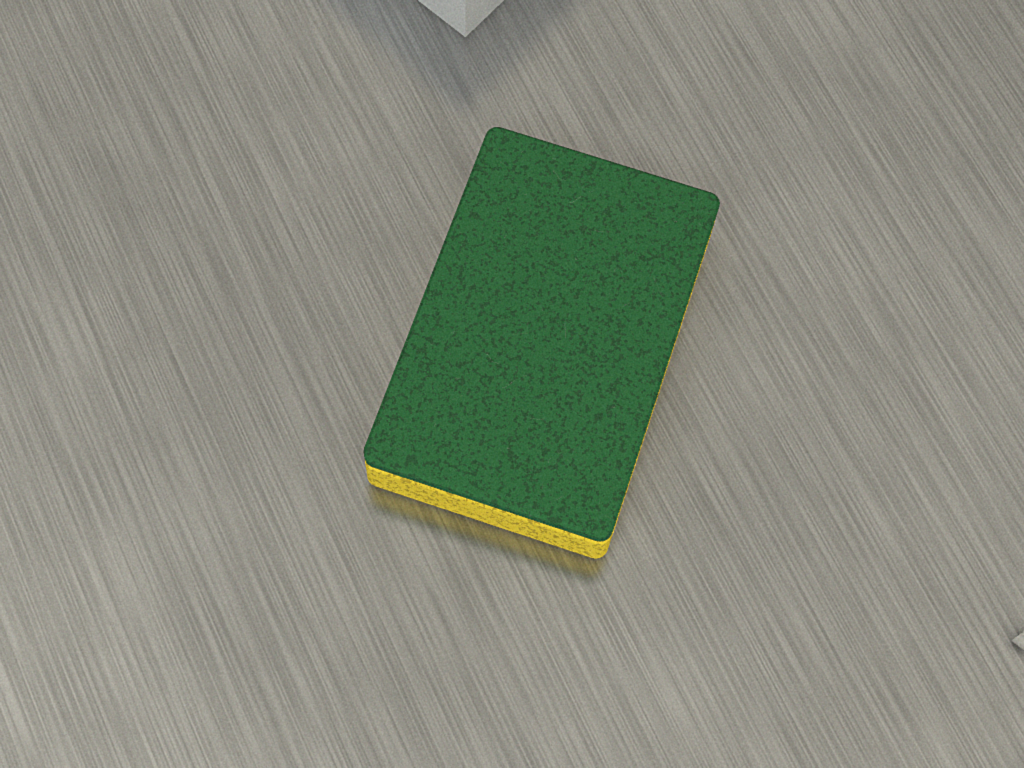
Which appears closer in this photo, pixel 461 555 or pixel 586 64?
pixel 461 555

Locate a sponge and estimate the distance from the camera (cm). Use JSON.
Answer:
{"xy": [542, 342], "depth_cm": 52.7}

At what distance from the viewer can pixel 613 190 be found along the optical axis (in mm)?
546

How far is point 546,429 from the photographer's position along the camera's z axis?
517 mm

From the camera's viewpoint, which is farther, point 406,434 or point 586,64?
point 586,64

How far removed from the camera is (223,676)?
51.4 cm

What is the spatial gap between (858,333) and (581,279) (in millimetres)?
91

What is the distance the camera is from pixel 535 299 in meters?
0.532

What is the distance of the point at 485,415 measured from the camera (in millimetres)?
518

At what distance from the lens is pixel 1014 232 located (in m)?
0.572

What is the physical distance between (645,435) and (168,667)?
15.6 cm

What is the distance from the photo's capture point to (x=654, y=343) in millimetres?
528

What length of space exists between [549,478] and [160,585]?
0.117 m

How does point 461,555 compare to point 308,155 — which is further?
point 308,155

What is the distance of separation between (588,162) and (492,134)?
0.031 metres

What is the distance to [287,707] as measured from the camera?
0.511 metres

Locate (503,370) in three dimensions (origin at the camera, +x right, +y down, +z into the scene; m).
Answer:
(-0.002, -0.004, 0.523)

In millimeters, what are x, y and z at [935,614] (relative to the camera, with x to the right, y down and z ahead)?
(124, 67, 526)
